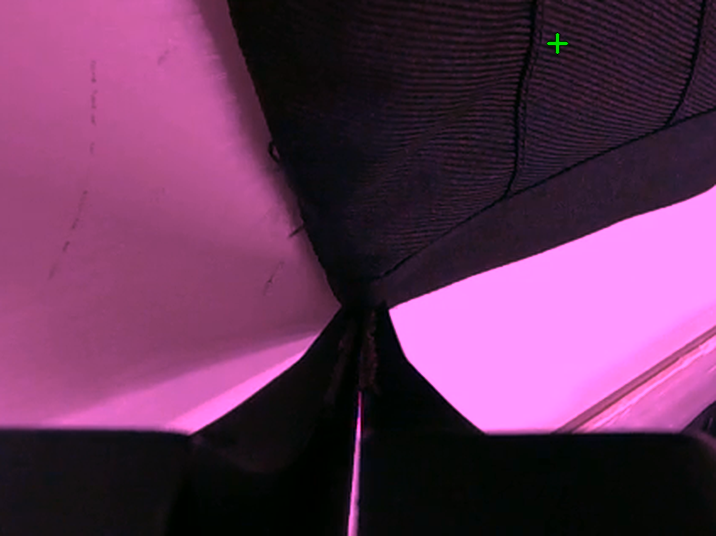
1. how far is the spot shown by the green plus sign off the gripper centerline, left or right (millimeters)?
Right 31 mm
